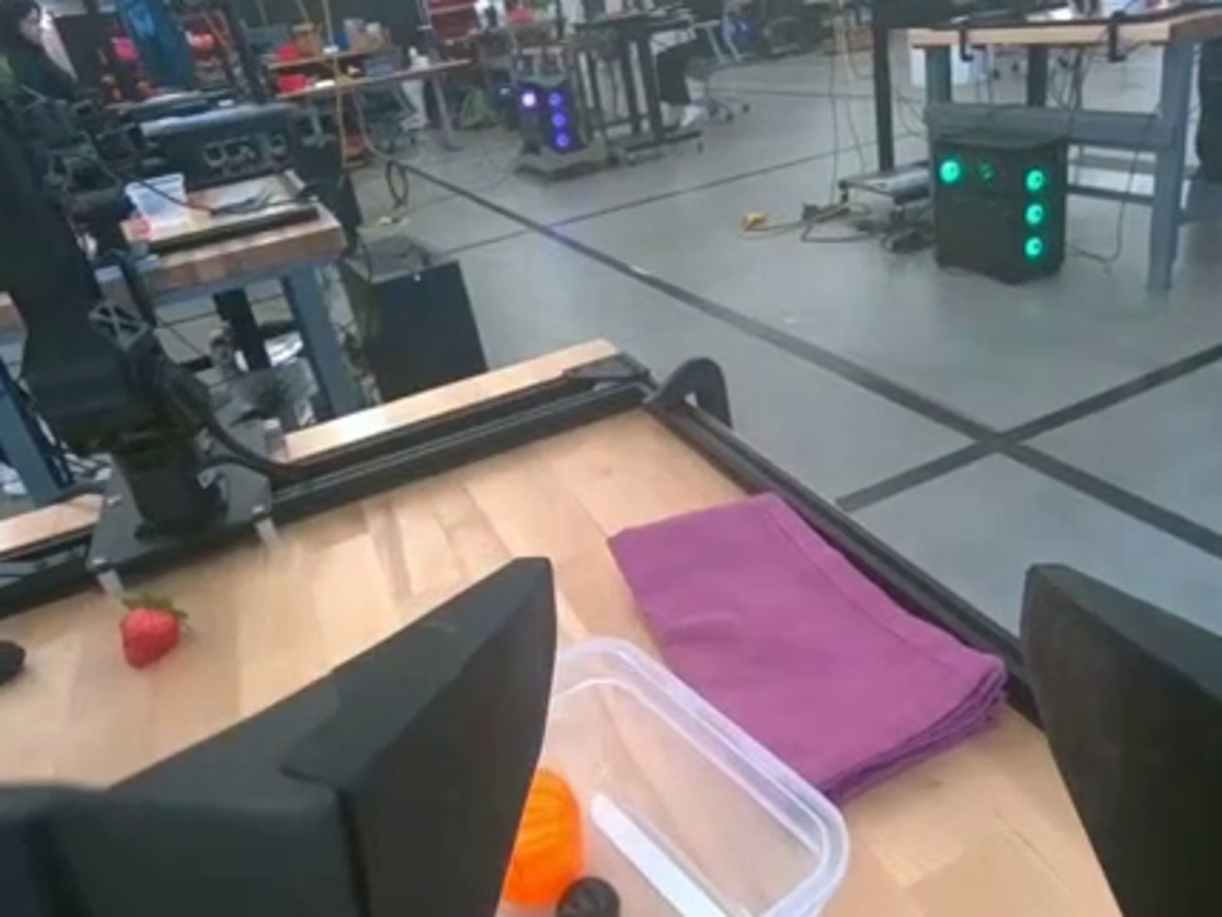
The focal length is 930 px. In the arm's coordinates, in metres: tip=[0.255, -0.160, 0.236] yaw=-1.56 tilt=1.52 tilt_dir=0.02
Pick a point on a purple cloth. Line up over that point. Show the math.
Purple cloth: at (840, 678)
Spot straight below the gripper: below the image
Error right in the image ≈ 0.027 m
Error up in the image ≈ 0.272 m
Image right, in the arm's axes = (cos(yaw), sin(yaw)) = (cos(-1.56), sin(-1.56)) = (0.011, -1.000)
Image up, in the arm's axes = (-sin(yaw), cos(yaw)) = (1.000, 0.011)
Move = error right * image right + error up * image up = 0.027 * (0.011, -1.000) + 0.272 * (1.000, 0.011) = (0.272, -0.024) m
New position = tip + move = (0.255, -0.160) + (0.272, -0.024) = (0.527, -0.184) m
Distance to move = sqrt(0.272^2 + (-0.024)^2) = 0.273 m
Already lined up (within 0.02 m)? 0.273 >= 0.02, so no
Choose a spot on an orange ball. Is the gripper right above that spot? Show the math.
Orange ball: at (549, 838)
Spot straight below the gripper: below the image
Error right in the image ≈ -0.097 m
Error up in the image ≈ 0.173 m
Image right, in the arm's axes = (cos(yaw), sin(yaw)) = (cos(-1.56), sin(-1.56)) = (0.011, -1.000)
Image up, in the arm's axes = (-sin(yaw), cos(yaw)) = (1.000, 0.011)
Move = error right * image right + error up * image up = -0.097 * (0.011, -1.000) + 0.173 * (1.000, 0.011) = (0.172, 0.099) m
New position = tip + move = (0.255, -0.160) + (0.172, 0.099) = (0.427, -0.061) m
Distance to move = sqrt(0.172^2 + 0.099^2) = 0.198 m
Lined up (within 0.02 m)? 0.198 >= 0.02, so no
